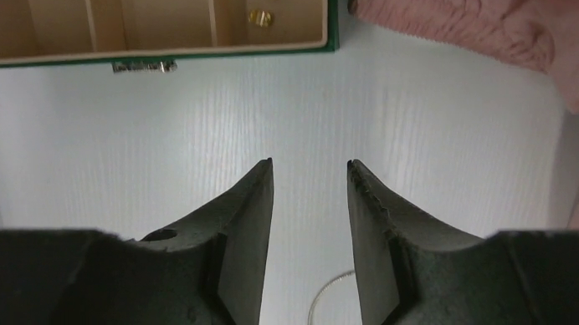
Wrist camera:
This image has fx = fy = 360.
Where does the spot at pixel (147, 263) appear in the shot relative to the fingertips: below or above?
below
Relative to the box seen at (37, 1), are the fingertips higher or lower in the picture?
lower
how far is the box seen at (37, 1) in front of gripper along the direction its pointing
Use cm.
approximately 15 cm
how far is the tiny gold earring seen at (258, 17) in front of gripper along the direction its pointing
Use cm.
approximately 13 cm
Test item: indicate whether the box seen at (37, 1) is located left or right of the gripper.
left
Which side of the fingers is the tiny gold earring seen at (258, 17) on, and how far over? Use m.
left by 0.03 m
